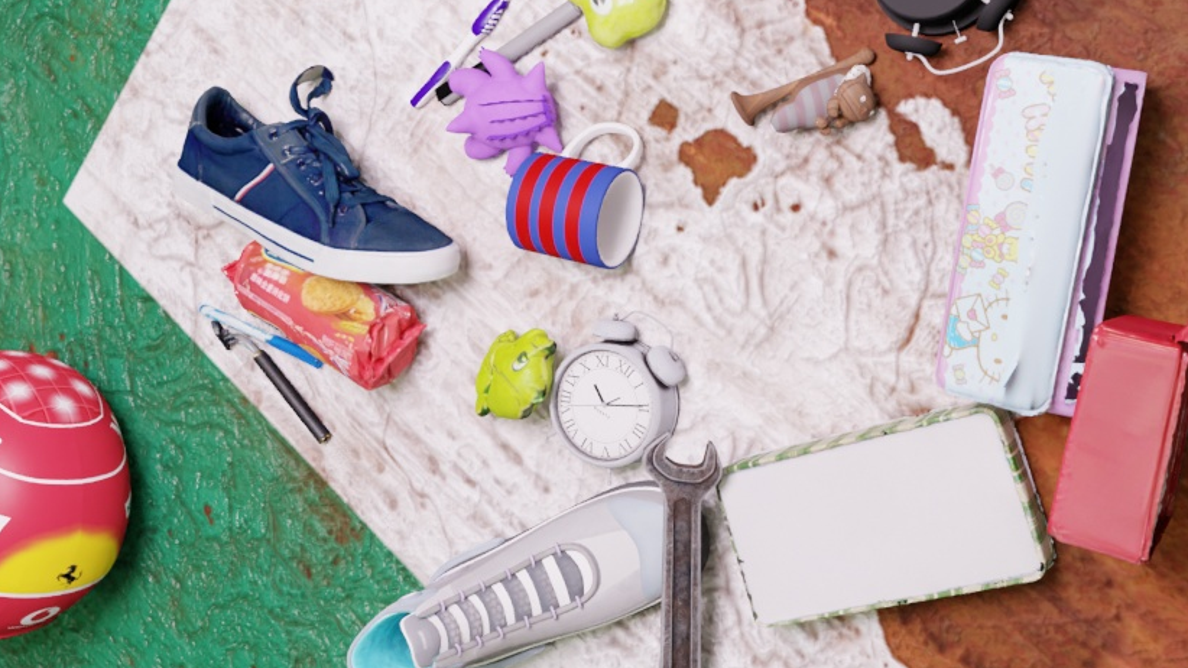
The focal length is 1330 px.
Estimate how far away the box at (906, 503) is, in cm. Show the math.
Opposite edges: (732, 548), (1035, 486)
True span ~ 20.5 cm
Apparent span = sqrt((1035 - 732)**2 + (548 - 486)**2) = 309 px
Depth = focal length * true span / apparent span = 1330 * 20.5 / 309 = 88.2 cm
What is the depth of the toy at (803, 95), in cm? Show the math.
Opposite edges: (733, 105), (876, 57)
True span ~ 10.4 cm
Apparent span = sqrt((876 - 733)**2 + (105 - 57)**2) = 151 px
Depth = focal length * true span / apparent span = 1330 * 10.4 / 151 = 91.6 cm
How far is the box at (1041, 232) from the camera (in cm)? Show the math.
Opposite edges: (1075, 58), (1009, 411)
True span ~ 22.0 cm
Apparent span = sqrt((1075 - 1009)**2 + (411 - 58)**2) = 359 px
Depth = focal length * true span / apparent span = 1330 * 22.0 / 359 = 81.5 cm
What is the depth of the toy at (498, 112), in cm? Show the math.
Opposite edges: (507, 59), (507, 174)
True span ~ 8.8 cm
Apparent span = 174 - 59 = 115 px
Depth = focal length * true span / apparent span = 1330 * 8.8 / 115 = 101.8 cm
